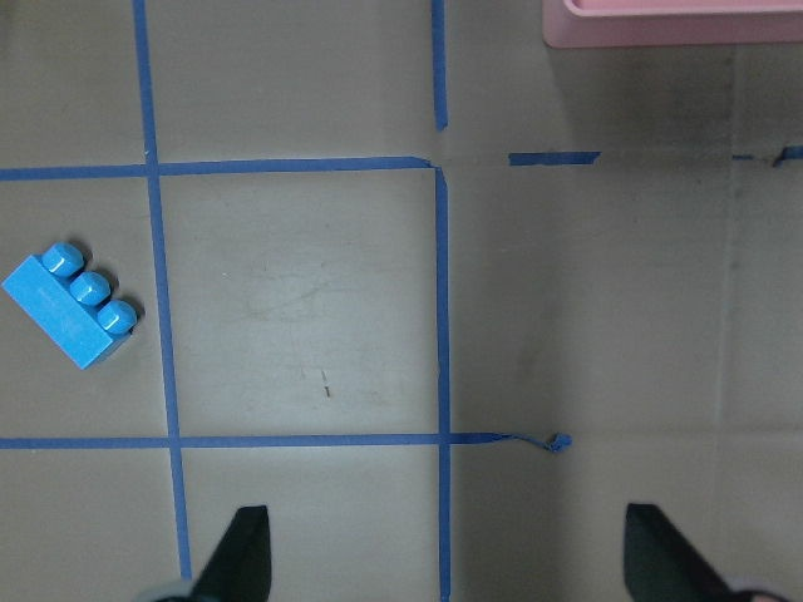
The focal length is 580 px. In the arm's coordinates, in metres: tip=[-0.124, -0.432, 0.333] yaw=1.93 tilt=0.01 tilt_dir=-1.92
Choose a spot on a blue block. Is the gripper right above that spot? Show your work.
Blue block: pixel (88, 331)
Where the gripper would land: (427, 329)
Gap right in the image ~ -0.277 m
Gap up in the image ~ 0.008 m
Image right, in the arm's axes = (cos(yaw), sin(yaw)) = (cos(1.93), sin(1.93)) = (-0.352, 0.936)
Image up, in the arm's axes = (-sin(yaw), cos(yaw)) = (-0.936, -0.352)
Move = gap right * image right + gap up * image up = -0.277 * (-0.352, 0.936) + 0.008 * (-0.936, -0.352) = (0.090, -0.262) m
Target = tip + move = (-0.124, -0.432) + (0.090, -0.262) = (-0.034, -0.694) m
Length of the move = sqrt(0.090**2 + (-0.262)**2) = 0.277 m
Lined up (within 0.02 m)? 0.277 >= 0.02, so no
